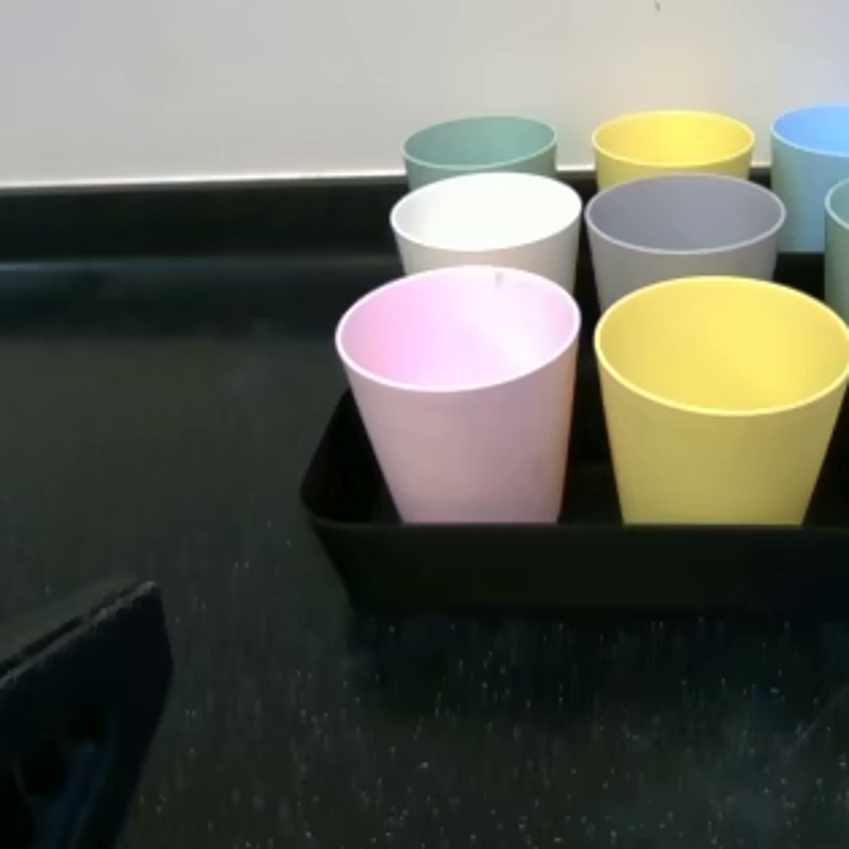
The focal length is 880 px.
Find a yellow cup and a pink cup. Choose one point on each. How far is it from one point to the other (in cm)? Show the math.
Yellow cup: pixel (728, 355), depth ≈ 29.8 cm
Pink cup: pixel (458, 336), depth ≈ 30.7 cm
Gap across the image ≈ 9.3 cm
Depth gap = 30.7 - 29.8 = 0.9 cm
Total distance = √(gap across the image² + depth gap²) = √(9.3² + 0.9²) = 9.3 cm
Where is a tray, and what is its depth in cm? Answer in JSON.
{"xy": [823, 566], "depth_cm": 26.4}
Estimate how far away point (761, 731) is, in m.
0.249
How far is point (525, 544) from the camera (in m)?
0.268
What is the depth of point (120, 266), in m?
0.538
